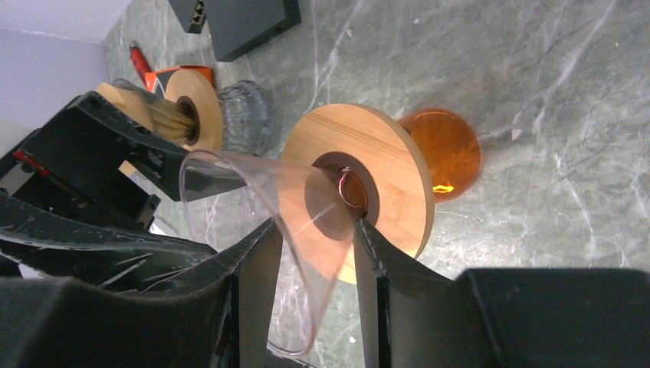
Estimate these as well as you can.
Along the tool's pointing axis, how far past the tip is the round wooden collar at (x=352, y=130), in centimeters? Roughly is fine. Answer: 7 centimeters more.
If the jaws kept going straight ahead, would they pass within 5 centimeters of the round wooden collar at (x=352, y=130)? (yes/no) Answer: Yes.
